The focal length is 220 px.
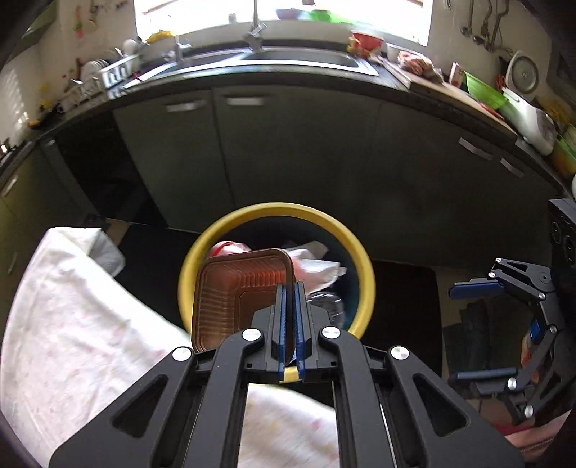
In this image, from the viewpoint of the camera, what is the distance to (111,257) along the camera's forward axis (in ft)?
1.244

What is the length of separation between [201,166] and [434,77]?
0.768 meters

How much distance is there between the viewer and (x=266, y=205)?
31.6 centimetres

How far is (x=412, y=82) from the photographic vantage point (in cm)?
34.5

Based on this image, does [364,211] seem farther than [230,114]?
Yes

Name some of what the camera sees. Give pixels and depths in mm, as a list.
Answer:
- yellow-rimmed bin (364, 266): 259 mm
- brown tray (238, 292): 137 mm

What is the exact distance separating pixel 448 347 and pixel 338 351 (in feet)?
3.585

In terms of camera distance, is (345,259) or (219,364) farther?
(345,259)

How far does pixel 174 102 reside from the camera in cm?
46.1

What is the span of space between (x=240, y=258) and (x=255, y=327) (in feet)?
0.175

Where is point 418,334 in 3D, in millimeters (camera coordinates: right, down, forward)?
(573, 420, 763)

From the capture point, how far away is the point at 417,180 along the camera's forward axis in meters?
0.545

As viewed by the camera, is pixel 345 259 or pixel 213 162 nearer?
pixel 345 259

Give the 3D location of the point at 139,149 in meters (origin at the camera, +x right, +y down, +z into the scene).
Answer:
(-0.514, -0.309, 0.608)

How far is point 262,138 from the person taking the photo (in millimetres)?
539

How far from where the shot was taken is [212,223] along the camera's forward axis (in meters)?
0.917

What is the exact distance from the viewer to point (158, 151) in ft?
2.006

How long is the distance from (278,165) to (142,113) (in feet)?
1.514
